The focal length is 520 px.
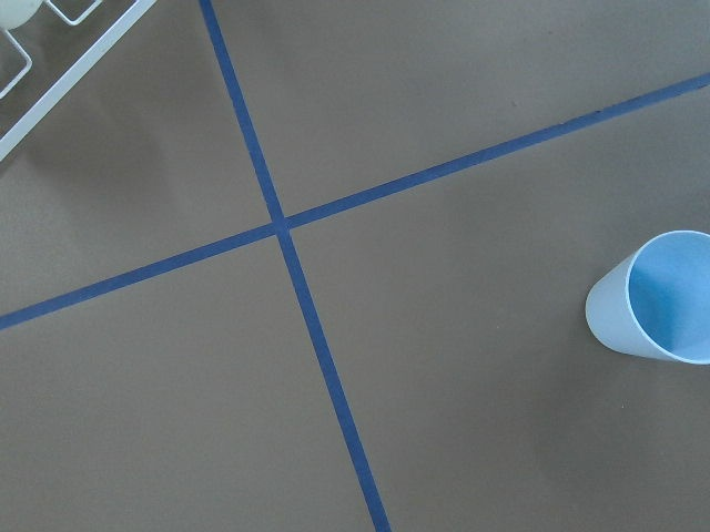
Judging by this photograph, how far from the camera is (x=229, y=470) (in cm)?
35.5

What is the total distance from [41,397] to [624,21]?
53.6 centimetres

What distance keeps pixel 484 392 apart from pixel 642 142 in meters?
0.231

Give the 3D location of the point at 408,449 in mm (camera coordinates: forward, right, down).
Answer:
(356, 37, 125)

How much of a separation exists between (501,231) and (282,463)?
0.756ft

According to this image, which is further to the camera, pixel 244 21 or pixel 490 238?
pixel 244 21

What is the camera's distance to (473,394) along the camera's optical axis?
14.29 inches

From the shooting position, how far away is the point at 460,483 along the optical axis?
1.152 ft

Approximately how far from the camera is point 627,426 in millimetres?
357

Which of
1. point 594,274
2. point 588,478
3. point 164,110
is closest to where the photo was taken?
point 588,478

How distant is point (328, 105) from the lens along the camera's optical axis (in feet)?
1.345

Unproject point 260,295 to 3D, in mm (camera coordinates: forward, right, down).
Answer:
(380, -70, 19)

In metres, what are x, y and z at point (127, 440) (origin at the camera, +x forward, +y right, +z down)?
(0.360, -0.160, 0.120)

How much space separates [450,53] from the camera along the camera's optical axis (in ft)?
1.370

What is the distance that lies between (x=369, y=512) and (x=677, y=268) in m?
0.261

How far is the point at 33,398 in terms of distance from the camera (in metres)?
0.367

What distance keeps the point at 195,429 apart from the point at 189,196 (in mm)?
172

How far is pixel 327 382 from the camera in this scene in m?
0.366

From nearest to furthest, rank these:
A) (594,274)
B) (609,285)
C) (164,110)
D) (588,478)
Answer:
(609,285)
(588,478)
(594,274)
(164,110)

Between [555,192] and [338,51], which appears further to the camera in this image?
[338,51]

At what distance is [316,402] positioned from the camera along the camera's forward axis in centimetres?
36.3

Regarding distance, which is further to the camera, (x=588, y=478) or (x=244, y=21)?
(x=244, y=21)

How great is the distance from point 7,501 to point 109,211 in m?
0.216
